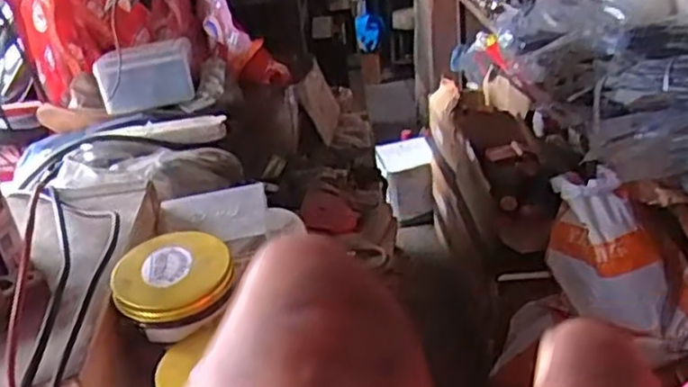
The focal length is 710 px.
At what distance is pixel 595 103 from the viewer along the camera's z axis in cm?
143.2

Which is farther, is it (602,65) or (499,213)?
(499,213)

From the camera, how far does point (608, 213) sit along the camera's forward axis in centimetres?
123.3

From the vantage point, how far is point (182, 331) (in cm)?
47.7

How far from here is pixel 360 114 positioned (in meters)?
1.184

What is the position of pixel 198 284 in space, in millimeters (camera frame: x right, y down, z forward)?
(-97, 61, 476)

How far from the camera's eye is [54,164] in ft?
2.721

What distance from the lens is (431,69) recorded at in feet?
9.279

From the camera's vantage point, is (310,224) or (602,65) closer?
(310,224)

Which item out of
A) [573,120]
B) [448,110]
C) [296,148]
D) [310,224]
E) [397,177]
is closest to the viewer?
[310,224]

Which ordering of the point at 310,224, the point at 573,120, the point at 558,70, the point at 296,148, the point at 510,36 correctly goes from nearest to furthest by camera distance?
the point at 310,224, the point at 296,148, the point at 573,120, the point at 558,70, the point at 510,36

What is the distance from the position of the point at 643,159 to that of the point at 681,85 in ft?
0.697

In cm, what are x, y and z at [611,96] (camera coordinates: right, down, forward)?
(50.3, -18.2, 134.4)

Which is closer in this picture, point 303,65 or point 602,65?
point 303,65

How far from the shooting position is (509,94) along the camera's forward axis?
7.301 ft

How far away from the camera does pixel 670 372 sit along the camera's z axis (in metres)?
1.249

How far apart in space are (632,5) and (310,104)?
4.125 ft

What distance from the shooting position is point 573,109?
57.30 inches

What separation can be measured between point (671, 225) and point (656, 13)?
0.958m

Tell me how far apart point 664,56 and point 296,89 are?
2.432 feet

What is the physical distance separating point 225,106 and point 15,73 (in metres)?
0.390

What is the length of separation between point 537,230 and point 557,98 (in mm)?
298

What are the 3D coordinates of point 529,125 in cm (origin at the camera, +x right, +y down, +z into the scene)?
(50.4, -18.5, 194.1)
